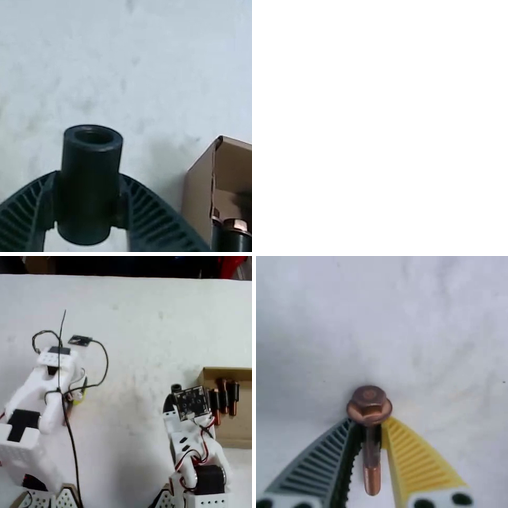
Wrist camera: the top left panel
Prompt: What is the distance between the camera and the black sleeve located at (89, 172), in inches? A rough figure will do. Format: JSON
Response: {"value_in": 5}

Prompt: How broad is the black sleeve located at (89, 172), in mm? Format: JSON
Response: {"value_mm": 24}

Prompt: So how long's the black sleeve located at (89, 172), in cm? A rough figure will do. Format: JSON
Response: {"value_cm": 4}

